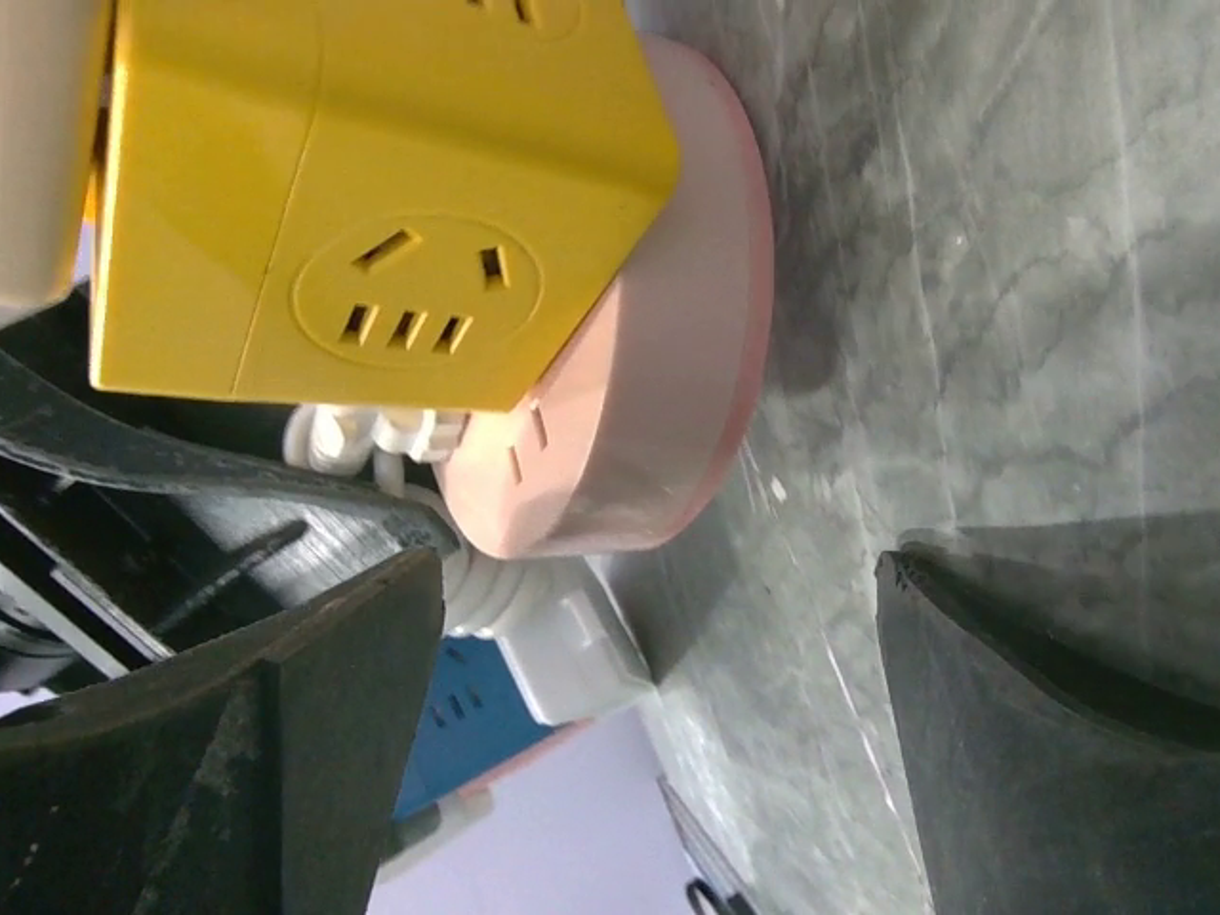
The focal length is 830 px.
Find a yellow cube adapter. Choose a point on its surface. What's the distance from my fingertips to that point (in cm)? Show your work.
Where the fingertips would meet: pixel (659, 557), depth ≈ 14.9 cm
Yellow cube adapter: pixel (393, 162), depth ≈ 9.3 cm
Ahead = object depth − fingertip depth = 9.3 − 14.9 = -5.6 cm
Right of the fingertips ≈ -2.8 cm
Down from the fingertips ≈ -5.1 cm
Total distance = √(ahead² + right² + down²) = √((-5.6)² + (-2.8)² + (-5.1)²) = 8.1 cm
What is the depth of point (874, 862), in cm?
24.0
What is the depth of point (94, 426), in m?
0.186
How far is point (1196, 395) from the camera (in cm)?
7.9
